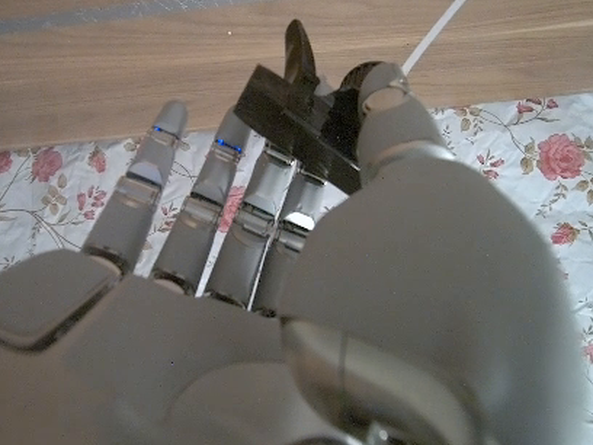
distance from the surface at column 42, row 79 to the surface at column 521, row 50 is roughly 0.684 m
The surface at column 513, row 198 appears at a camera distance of 0.638 m.
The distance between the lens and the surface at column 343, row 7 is 0.391 m.
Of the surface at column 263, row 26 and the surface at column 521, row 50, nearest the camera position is the surface at column 263, row 26.
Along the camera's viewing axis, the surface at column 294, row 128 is 0.124 m out.
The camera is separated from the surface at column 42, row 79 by 0.395 m.
